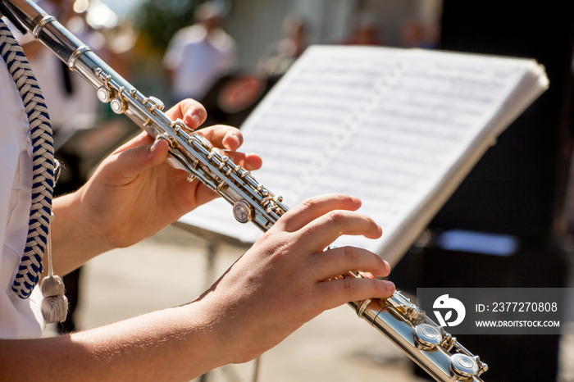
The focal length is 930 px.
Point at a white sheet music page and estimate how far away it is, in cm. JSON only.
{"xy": [378, 132], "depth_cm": 84.4}
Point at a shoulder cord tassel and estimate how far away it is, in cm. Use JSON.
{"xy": [52, 291], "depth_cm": 64.5}
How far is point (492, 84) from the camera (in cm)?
83.5
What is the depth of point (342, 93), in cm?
89.8
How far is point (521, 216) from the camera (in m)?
1.136
